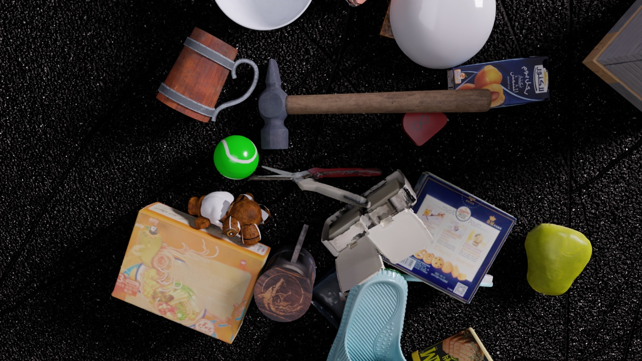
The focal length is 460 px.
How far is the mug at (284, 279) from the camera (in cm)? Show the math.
Opposite edges: (308, 225), (258, 308)
Real span ≈ 14.3 cm
Span in the image = √((308 − 258)² + (308 − 225)²) = 97 px
Distance from the camera = focal length × real span / span in the image = 460 × 14.3 / 97 = 67.8 cm
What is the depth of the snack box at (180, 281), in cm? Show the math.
Opposite edges: (127, 246), (252, 296)
Real span ≈ 20.5 cm
Span in the image = √((252 − 127)² + (296 − 246)²) = 135 px
Distance from the camera = focal length × real span / span in the image = 460 × 20.5 / 135 = 69.9 cm
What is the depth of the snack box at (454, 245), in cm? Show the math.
Opposite edges: (413, 188), (506, 238)
Real span ≈ 15.5 cm
Span in the image = √((506 − 413)² + (238 − 188)²) = 106 px
Distance from the camera = focal length × real span / span in the image = 460 × 15.5 / 106 = 67.3 cm
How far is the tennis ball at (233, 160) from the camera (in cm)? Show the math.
Opposite edges: (213, 157), (259, 157)
Real span ≈ 6.7 cm
Span in the image = 259 − 213 = 46 px
Distance from the camera = focal length × real span / span in the image = 460 × 6.7 / 46 = 67.0 cm
